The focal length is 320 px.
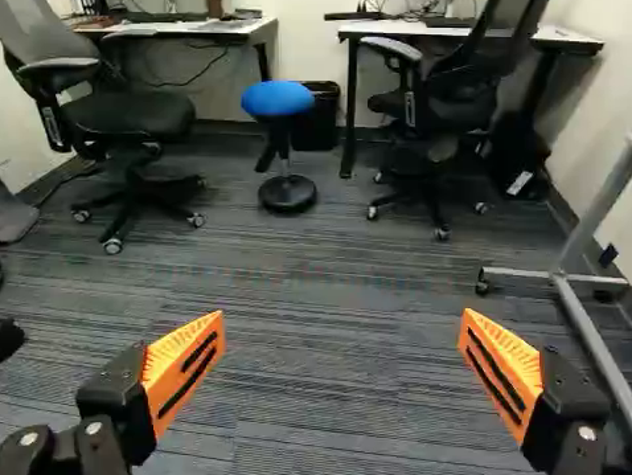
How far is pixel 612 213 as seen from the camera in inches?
48.85

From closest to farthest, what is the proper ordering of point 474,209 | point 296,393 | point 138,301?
point 296,393, point 138,301, point 474,209

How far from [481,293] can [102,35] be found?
2.194 meters

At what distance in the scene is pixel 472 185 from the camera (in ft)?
6.187

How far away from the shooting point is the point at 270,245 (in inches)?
59.72

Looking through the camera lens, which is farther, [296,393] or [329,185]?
[329,185]

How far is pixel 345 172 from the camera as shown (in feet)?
6.589

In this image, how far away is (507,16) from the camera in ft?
3.340

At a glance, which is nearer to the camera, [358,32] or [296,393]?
[296,393]

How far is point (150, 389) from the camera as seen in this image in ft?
0.398

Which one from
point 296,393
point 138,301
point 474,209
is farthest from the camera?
point 474,209

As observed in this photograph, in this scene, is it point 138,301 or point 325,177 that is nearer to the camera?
point 138,301

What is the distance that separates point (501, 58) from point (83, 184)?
2268 millimetres

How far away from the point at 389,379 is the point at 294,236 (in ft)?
2.672

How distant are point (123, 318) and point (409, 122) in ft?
4.451

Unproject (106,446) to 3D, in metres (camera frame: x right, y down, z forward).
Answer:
(-0.066, 0.066, 0.100)

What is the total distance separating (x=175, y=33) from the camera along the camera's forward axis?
162.4cm

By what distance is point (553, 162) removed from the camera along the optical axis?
5.534 feet

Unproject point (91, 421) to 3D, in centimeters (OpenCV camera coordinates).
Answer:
(-7.3, 6.0, 10.3)

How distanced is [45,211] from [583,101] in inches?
111.77

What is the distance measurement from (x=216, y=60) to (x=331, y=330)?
6.650ft

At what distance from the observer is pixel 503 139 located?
193.8cm

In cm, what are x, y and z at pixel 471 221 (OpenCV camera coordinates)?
(81.6, -8.3, 161.2)
